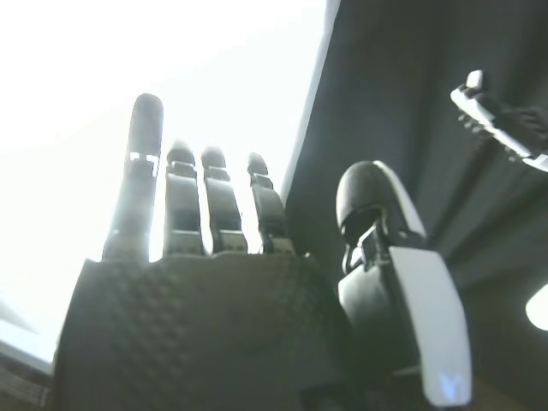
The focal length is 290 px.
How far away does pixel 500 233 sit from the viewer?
35.16 inches

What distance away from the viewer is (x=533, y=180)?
78.9 cm

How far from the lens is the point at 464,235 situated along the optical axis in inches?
38.37

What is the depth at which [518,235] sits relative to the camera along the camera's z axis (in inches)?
33.77

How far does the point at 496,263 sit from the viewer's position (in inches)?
36.75

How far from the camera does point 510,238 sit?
0.876 m

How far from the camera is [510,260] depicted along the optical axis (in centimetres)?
89.8
